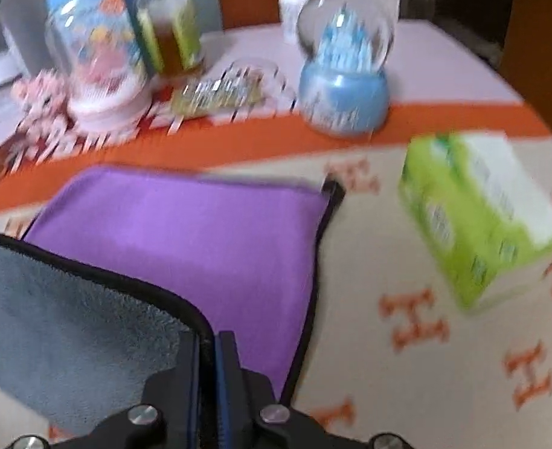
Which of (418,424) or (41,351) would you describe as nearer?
(41,351)

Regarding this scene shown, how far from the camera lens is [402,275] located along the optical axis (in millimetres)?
286

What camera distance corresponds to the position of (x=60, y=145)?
16.43 inches

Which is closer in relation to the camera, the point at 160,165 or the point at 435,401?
the point at 435,401

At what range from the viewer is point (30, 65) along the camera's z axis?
44.2cm

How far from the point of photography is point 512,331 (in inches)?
9.82

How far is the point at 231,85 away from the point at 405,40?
343mm

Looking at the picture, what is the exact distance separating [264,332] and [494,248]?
176 millimetres

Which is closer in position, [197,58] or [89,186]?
[89,186]

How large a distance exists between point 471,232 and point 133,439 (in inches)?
9.72

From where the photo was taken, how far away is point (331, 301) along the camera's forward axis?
273mm

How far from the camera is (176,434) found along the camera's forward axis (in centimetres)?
7.1

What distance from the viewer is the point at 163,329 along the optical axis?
137 millimetres

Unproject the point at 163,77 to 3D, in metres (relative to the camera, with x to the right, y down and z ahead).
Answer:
(-0.151, -0.210, 0.476)

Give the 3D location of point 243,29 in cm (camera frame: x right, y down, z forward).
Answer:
(-4.5, -35.3, 60.5)

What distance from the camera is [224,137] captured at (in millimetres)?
398

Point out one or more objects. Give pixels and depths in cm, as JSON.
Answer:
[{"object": "blue snow globe", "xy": [346, 71], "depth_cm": 34.4}, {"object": "green tissue pack", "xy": [482, 222], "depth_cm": 24.0}]

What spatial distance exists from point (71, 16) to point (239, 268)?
39.4 centimetres
